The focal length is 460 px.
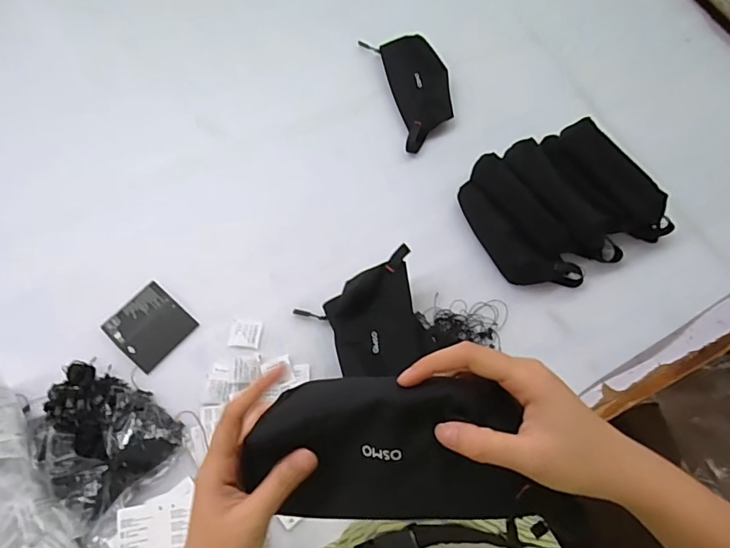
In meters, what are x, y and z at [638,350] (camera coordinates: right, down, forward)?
(0.354, 0.099, 0.602)

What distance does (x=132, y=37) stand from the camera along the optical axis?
911 mm

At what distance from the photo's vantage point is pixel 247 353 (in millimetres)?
607

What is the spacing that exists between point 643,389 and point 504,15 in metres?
0.700

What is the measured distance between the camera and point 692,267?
66.6 centimetres

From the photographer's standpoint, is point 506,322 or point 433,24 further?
point 433,24

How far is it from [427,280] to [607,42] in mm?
583

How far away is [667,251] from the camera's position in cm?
67.4

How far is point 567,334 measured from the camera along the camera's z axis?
625 millimetres

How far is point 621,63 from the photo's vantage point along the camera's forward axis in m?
0.835

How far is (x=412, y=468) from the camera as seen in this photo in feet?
0.954

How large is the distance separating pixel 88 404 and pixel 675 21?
3.546 feet

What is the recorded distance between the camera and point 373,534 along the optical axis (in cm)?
40.4

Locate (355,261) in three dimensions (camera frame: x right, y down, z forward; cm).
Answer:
(-1.4, -1.8, 68.5)

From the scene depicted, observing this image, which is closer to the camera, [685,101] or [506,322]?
[506,322]

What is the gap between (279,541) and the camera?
0.533m

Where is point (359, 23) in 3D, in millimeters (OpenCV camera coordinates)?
(-10, -461, 857)

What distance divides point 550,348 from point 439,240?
0.211 m

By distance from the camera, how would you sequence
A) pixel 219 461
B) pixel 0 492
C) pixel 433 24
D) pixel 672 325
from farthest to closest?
pixel 433 24
pixel 672 325
pixel 0 492
pixel 219 461

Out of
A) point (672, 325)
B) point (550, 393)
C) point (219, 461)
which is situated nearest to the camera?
point (550, 393)

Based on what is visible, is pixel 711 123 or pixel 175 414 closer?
pixel 175 414

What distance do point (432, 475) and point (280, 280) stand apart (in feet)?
1.438

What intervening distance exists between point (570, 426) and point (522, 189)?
1.464 feet
